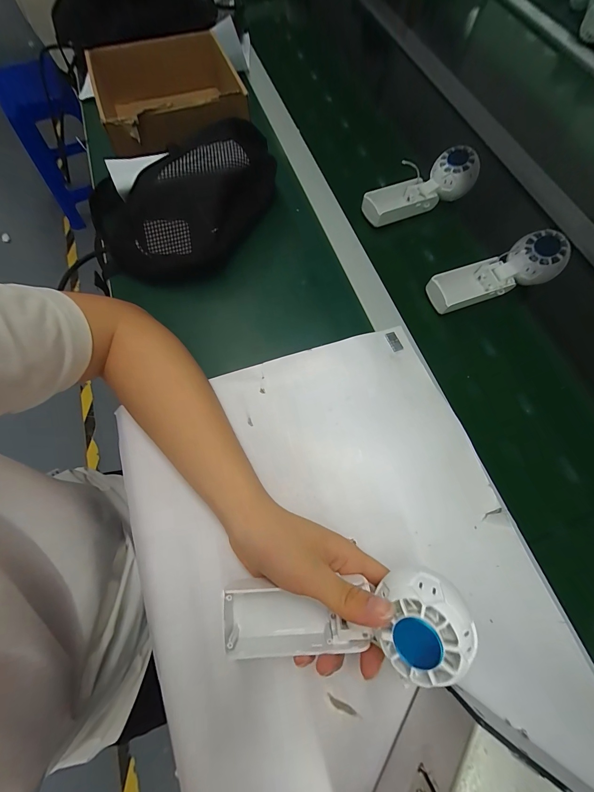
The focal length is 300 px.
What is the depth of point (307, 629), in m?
0.185
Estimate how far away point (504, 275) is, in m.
0.360
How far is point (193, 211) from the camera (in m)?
0.333
